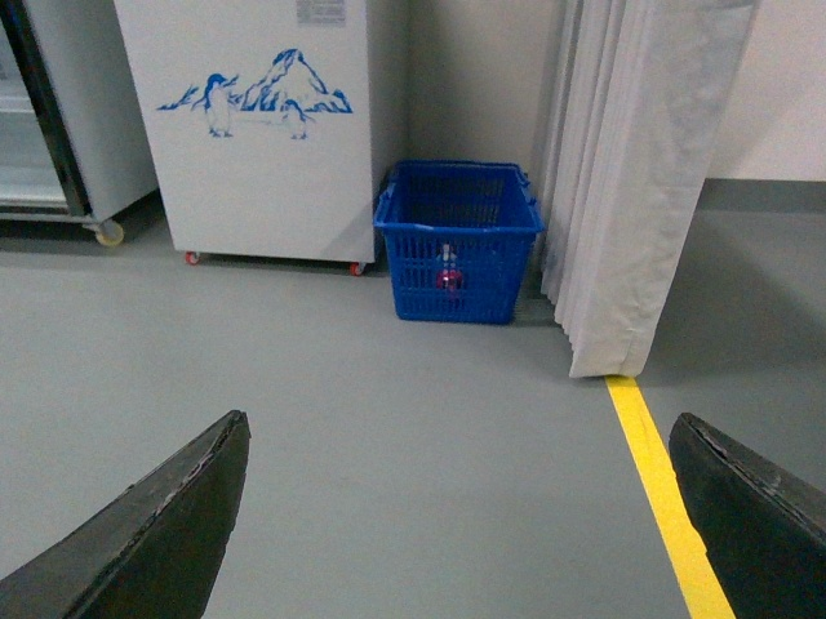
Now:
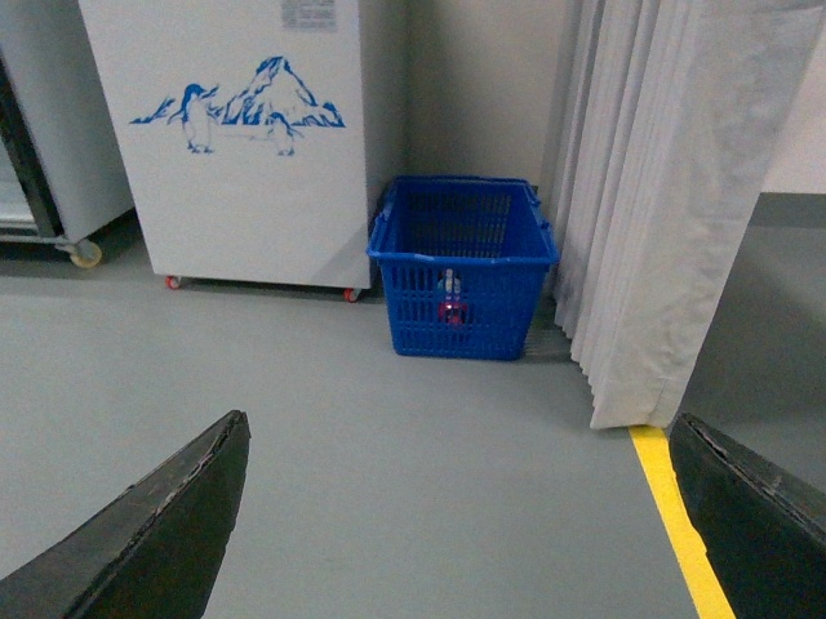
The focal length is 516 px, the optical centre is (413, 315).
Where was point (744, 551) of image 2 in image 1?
on the gripper
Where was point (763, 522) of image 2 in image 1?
on the gripper
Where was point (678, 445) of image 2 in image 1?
on the gripper
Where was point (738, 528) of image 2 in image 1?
on the gripper
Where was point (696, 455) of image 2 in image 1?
on the gripper
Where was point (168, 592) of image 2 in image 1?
on the gripper
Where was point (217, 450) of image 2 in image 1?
on the gripper
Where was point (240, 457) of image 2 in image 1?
on the gripper
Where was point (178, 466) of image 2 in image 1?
on the gripper
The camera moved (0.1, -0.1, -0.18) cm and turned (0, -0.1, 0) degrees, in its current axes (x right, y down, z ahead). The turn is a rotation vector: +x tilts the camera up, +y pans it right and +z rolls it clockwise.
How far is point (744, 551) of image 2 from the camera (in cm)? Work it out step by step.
Match in image 1: it moves with the camera, so can't triangulate
Depth by eye ≈ 8.1 cm
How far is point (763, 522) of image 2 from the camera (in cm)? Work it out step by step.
Match in image 1: it moves with the camera, so can't triangulate
Depth by eye ≈ 7.7 cm
